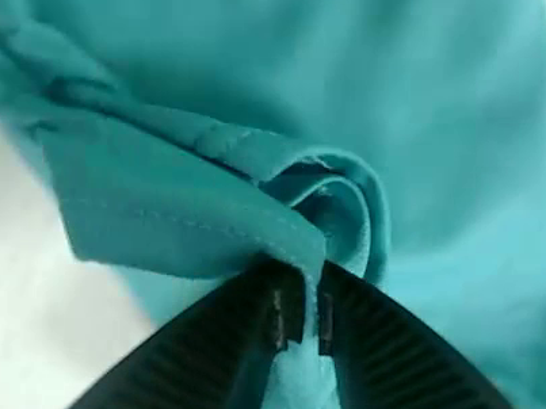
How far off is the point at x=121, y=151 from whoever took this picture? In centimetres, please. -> 14.0 centimetres
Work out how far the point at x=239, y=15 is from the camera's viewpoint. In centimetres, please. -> 14.1 centimetres
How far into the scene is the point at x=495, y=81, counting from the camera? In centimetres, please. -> 14.5 centimetres
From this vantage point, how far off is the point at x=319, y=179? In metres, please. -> 0.142 metres
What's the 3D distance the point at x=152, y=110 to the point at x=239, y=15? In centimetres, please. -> 2.9 centimetres
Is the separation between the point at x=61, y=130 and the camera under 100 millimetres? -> No
